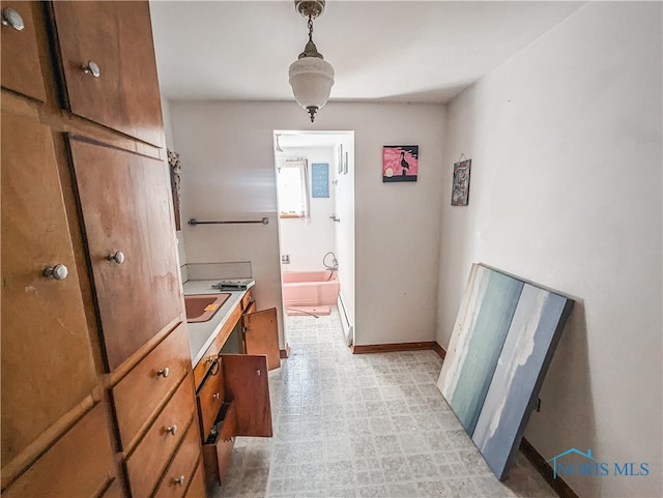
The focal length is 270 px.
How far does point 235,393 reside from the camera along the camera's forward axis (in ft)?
4.97

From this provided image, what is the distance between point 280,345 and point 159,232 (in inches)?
76.1

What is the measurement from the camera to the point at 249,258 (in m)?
2.36

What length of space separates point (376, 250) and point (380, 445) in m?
1.43

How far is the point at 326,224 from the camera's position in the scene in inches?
170

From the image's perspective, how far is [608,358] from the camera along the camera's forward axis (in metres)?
1.09

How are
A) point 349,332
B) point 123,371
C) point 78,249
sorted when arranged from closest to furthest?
1. point 78,249
2. point 123,371
3. point 349,332

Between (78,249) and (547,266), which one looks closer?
(78,249)

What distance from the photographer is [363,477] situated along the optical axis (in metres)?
1.42

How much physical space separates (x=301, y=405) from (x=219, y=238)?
1477 millimetres

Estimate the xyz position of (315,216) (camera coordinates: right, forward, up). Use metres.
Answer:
(-0.25, 4.25, 0.51)

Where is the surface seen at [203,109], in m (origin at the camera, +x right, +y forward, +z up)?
(-1.01, 2.12, 1.10)

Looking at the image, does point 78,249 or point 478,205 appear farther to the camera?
point 478,205

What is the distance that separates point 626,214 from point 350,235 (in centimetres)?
185

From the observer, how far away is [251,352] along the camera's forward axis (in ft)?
7.08

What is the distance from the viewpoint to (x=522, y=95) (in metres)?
1.47

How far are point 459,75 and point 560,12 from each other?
619 mm

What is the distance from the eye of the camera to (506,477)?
139 centimetres

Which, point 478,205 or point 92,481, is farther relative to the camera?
point 478,205

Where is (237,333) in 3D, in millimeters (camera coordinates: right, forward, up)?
(-727, 2088, -658)

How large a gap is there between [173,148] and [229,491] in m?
2.29

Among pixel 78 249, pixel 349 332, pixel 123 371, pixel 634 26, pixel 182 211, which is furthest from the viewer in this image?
pixel 349 332

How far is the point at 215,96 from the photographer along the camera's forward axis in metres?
2.03
